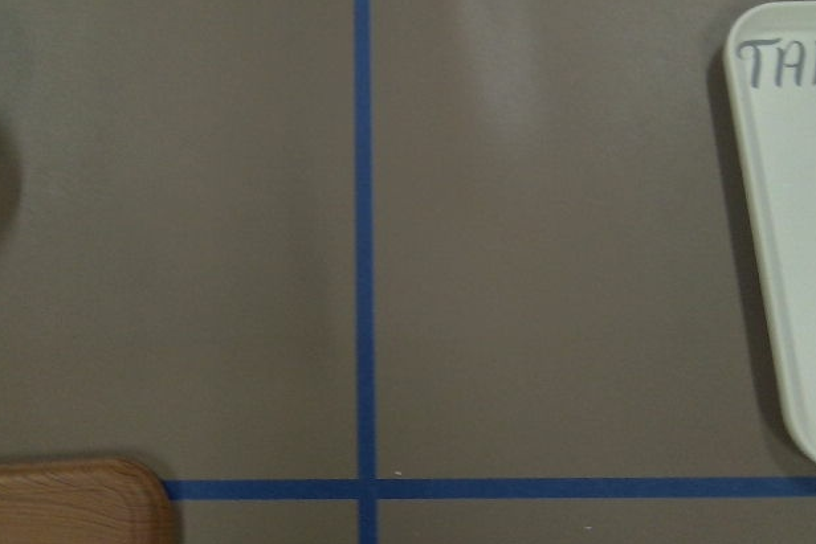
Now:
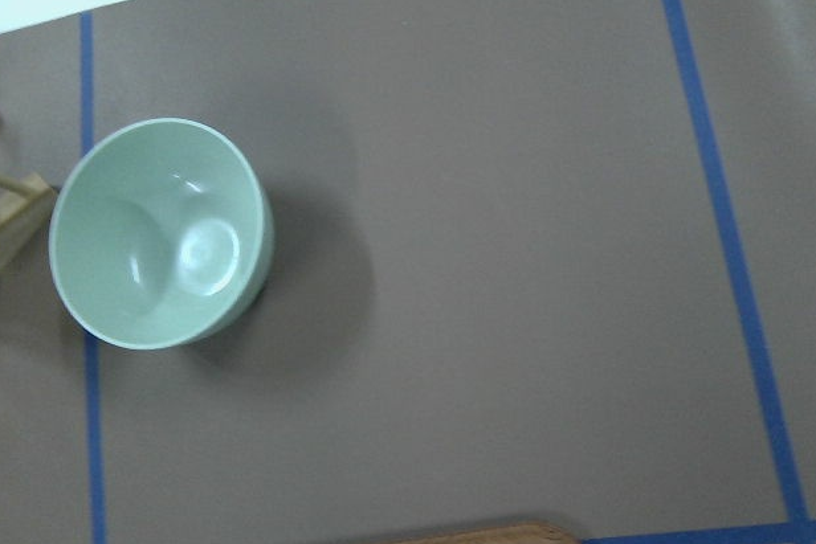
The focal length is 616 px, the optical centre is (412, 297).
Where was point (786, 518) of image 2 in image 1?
[356, 476]
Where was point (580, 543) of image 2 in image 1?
[160, 482]
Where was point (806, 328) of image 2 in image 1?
[411, 299]
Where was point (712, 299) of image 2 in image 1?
[335, 261]
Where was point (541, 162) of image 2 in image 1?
[209, 108]
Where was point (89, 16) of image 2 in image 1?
out of view
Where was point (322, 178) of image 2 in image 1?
out of view
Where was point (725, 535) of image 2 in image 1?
[298, 486]
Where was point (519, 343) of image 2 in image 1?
[148, 280]
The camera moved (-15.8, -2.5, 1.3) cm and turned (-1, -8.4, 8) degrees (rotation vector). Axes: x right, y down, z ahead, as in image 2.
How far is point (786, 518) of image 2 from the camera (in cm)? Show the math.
Match in image 1: (356, 476)
Lens distortion: small
Corrected for the turn = (356, 476) rotated by (1, 8.4, -8) degrees = (471, 464)
Shift in x = 471 - 786 = -315 px
Pixels from centre = 471 - 412 = 59 px
Depth = (focal length * move right - pixels from centre * move ahead) / shift = (616 * (-15.8) - 59 * 1.3) / (-315) = (-9732.8 - 76.7) / (-315) = -9809.5 / (-315) = 31.1 cm
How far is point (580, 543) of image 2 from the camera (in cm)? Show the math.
Match in image 1: (160, 482)
Lens distortion: small
Corrected for the turn = (160, 482) rotated by (1, 8.4, -8) degrees = (286, 488)
Shift in x = 286 - 580 = -294 px
Pixels from centre = 286 - 412 = -126 px
Depth = (focal length * move right - pixels from centre * move ahead) / shift = (616 * (-15.8) - (-126) * 1.3) / (-294) = (-9732.8 - (-163.8)) / (-294) = -9569 / (-294) = 32.5 cm
